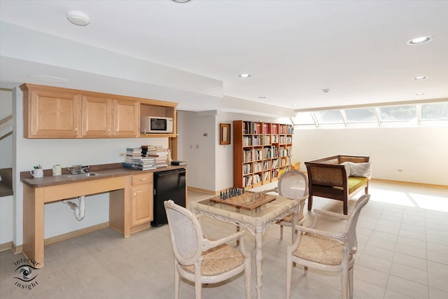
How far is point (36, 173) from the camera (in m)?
2.949
